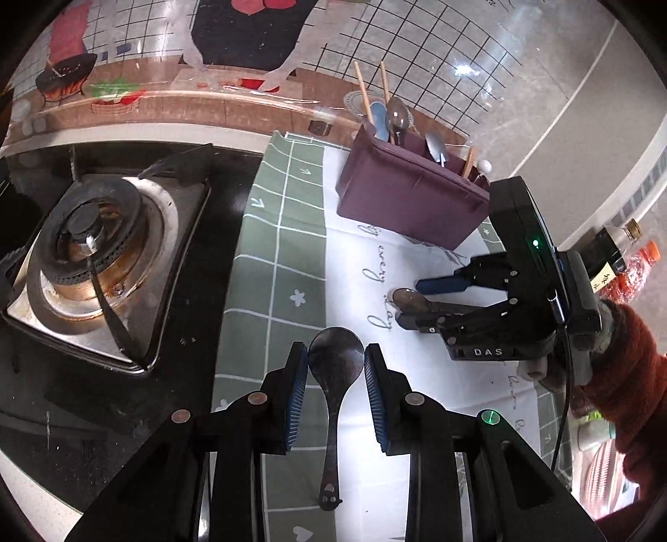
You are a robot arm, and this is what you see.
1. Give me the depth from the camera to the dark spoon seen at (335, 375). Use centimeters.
approximately 12 cm
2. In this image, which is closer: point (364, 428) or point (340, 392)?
point (340, 392)
